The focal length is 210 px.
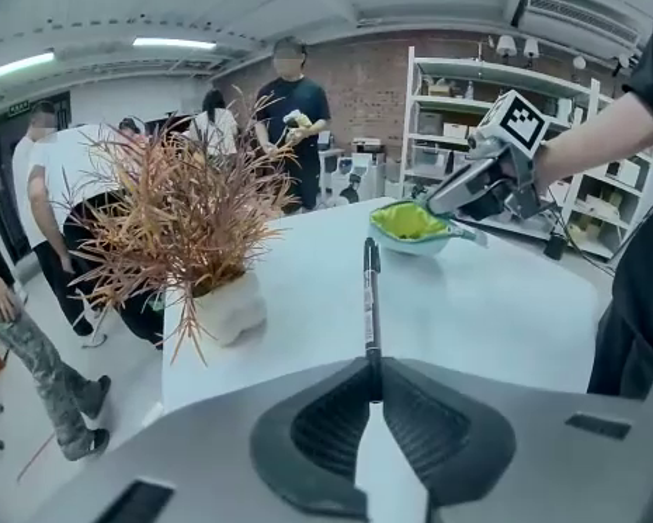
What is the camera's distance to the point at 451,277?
32.8 centimetres

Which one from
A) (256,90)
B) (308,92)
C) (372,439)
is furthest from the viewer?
(256,90)

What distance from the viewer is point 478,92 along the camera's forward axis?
1.721m

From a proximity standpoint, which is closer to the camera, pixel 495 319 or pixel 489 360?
pixel 489 360

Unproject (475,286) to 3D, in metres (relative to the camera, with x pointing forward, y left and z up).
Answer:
(0.300, -0.249, -0.044)

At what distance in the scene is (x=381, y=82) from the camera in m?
2.336

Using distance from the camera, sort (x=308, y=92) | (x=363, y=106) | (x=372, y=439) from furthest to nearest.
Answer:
(x=363, y=106), (x=308, y=92), (x=372, y=439)

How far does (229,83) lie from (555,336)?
18.657 ft

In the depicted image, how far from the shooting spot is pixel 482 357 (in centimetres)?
19.4

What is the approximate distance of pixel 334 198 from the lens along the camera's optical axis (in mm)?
2213

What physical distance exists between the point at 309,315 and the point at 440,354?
6.94 inches

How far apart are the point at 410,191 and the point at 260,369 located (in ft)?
7.502

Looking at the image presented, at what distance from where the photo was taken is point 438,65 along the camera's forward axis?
1546 millimetres

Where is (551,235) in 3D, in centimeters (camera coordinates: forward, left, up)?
(150.4, -241.4, 28.0)

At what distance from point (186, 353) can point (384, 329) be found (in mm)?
258

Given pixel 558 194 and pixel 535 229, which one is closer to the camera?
pixel 558 194

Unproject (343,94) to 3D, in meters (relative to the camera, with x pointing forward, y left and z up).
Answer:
(2.692, -0.155, 2.505)

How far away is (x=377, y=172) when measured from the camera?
2562 mm

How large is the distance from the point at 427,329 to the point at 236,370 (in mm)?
237

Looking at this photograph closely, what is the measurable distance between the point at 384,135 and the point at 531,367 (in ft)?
10.629

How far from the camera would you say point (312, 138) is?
4.592 feet

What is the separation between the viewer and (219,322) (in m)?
0.235

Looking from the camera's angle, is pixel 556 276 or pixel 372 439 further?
pixel 556 276
